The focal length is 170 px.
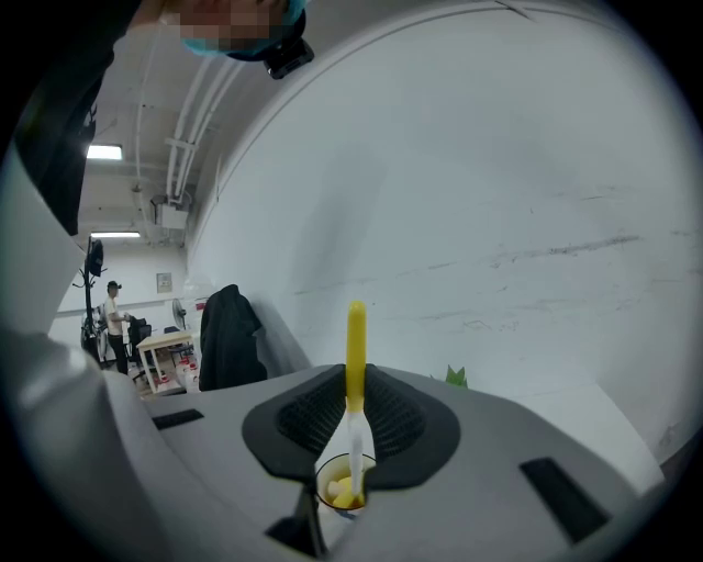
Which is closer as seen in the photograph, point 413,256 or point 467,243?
point 467,243

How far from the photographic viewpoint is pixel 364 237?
43.8 cm

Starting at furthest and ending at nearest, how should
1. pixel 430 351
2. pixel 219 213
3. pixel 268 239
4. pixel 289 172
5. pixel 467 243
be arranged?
pixel 219 213 > pixel 268 239 > pixel 289 172 > pixel 430 351 > pixel 467 243

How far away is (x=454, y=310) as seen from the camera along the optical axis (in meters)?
0.33

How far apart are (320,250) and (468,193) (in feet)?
1.43

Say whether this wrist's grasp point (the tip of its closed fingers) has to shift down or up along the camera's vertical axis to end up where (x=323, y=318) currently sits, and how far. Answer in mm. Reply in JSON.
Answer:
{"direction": "down", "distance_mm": 73}

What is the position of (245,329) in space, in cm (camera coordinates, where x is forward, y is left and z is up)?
(57.2, 42.7, -19.2)

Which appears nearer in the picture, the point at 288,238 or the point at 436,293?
the point at 436,293

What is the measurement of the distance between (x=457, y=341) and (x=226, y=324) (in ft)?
2.46

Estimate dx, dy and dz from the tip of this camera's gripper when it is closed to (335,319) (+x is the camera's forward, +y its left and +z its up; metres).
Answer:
(0.401, 0.051, -0.069)

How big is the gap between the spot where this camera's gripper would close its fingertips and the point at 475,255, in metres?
0.34

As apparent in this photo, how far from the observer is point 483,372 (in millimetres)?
289

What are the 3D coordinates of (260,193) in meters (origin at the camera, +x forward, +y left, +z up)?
(0.750, 0.491, 0.459)

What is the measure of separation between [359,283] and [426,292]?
178 millimetres

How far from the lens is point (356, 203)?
445 millimetres

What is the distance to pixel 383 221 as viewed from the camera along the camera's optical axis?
405 mm

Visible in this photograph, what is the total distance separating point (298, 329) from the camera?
2.017ft

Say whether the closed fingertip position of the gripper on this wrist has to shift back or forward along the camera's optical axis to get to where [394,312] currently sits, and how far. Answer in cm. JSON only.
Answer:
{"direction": "forward", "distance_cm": 29.8}

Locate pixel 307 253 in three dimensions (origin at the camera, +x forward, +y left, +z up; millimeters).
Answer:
(562, 164, 97)

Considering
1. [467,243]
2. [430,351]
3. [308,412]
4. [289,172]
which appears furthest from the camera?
[289,172]

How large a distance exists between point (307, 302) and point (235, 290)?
406mm

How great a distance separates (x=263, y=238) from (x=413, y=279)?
71.1 cm

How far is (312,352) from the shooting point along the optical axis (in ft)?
1.90

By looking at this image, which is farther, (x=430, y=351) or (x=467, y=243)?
(x=430, y=351)

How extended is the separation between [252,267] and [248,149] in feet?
2.94

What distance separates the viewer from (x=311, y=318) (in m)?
0.57

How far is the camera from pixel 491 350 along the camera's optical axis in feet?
0.93
